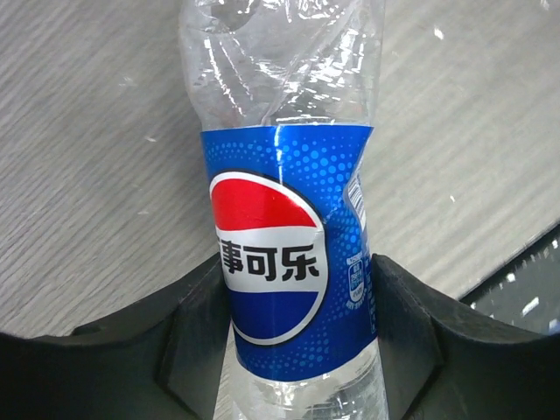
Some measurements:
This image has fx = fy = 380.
Looking through the camera, the Pepsi bottle at (288, 175) is about 10 centimeters away.
Comparing how far the spot at pixel (477, 90) and the spot at pixel (217, 119) are from the camera, the farther is the spot at pixel (477, 90).
The estimated distance from the Pepsi bottle at (288, 175) to the spot at pixel (10, 101) is 11 centimeters.
